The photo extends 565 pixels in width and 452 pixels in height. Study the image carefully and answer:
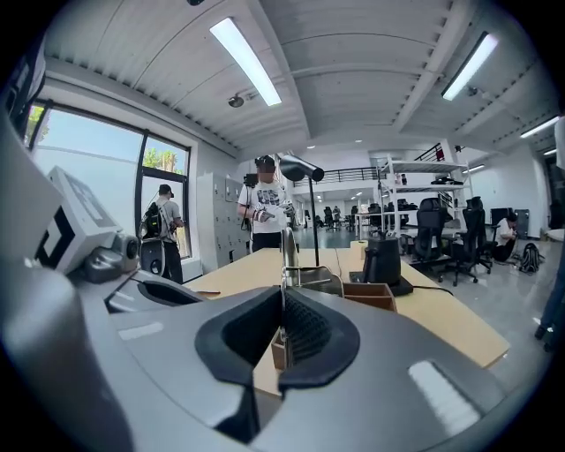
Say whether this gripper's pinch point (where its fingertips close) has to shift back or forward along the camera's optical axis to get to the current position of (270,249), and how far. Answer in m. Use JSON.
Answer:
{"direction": "forward", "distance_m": 1.868}

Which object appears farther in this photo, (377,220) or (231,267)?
(377,220)

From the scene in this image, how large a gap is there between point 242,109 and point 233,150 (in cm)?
233.9

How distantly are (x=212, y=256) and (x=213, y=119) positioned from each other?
4.42m

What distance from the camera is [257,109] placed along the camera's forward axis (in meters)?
3.32

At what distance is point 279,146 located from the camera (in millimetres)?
4988

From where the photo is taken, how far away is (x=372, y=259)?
0.65 meters

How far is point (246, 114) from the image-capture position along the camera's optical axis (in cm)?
346.3

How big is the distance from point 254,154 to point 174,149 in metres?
3.19

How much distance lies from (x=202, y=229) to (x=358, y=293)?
4.36m

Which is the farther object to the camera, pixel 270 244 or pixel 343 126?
pixel 343 126

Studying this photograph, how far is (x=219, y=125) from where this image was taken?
3.78m

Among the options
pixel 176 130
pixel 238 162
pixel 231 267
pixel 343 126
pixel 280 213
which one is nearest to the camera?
pixel 231 267

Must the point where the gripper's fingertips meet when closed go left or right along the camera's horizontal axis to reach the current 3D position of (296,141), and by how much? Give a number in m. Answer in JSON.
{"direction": "right", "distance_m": 0.511}

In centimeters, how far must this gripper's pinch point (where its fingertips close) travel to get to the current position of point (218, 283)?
103.7

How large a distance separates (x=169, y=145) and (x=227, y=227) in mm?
3518

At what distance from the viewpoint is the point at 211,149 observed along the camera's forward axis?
4386 mm

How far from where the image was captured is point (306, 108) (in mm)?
3388

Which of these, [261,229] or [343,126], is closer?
[261,229]

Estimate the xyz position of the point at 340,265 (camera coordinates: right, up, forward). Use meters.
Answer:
(0.511, -0.374, 1.116)

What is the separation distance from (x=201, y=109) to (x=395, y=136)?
22.339 feet

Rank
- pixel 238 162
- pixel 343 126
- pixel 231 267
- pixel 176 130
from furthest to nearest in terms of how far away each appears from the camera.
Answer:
pixel 238 162
pixel 343 126
pixel 176 130
pixel 231 267

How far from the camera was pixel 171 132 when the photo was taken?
289.8cm

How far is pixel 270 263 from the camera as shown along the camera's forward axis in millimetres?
1373

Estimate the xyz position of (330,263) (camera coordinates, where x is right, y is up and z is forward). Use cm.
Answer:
(44.6, -37.7, 119.4)

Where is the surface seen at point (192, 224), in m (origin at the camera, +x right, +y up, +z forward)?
(-3.066, -0.034, 3.978)

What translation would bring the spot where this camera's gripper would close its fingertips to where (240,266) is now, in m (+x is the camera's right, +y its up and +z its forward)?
(-0.438, -0.390, 1.213)
